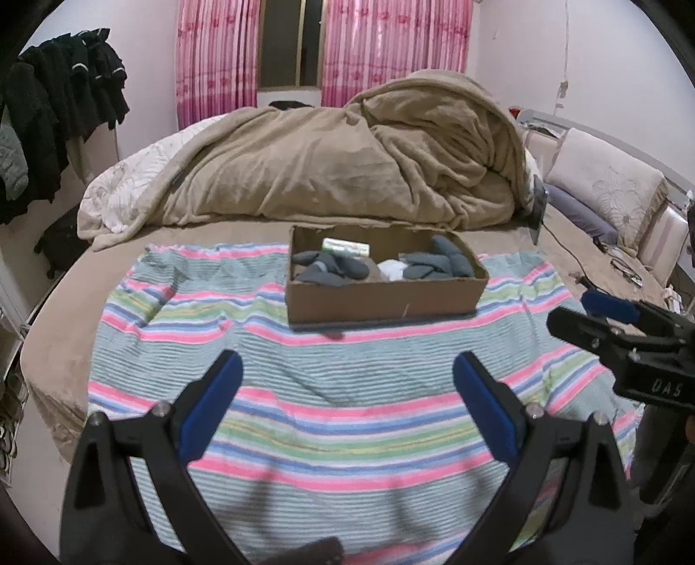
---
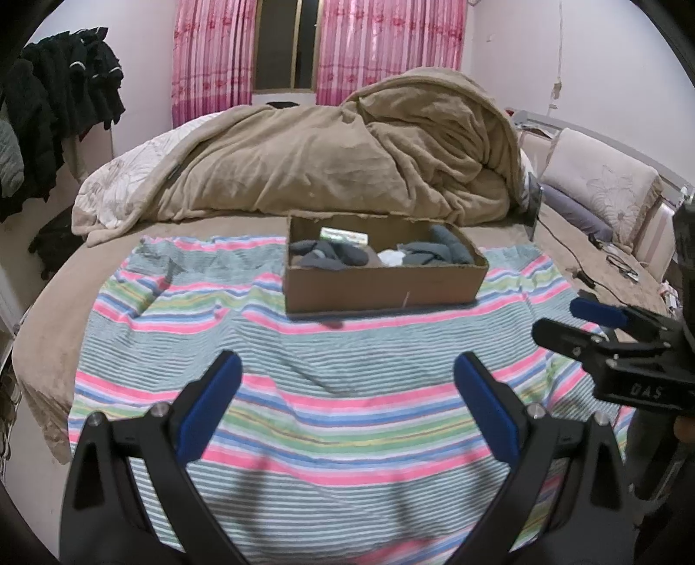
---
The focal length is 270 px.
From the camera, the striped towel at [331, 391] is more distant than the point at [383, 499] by 0.071 meters.
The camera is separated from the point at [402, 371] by 0.257 meters.
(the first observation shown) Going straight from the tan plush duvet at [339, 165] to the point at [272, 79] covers 2.648 meters.
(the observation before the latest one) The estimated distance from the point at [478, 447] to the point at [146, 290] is 0.469 meters.
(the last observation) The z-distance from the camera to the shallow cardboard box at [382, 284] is 0.297 meters.
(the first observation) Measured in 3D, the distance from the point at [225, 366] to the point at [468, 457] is 0.268 meters.
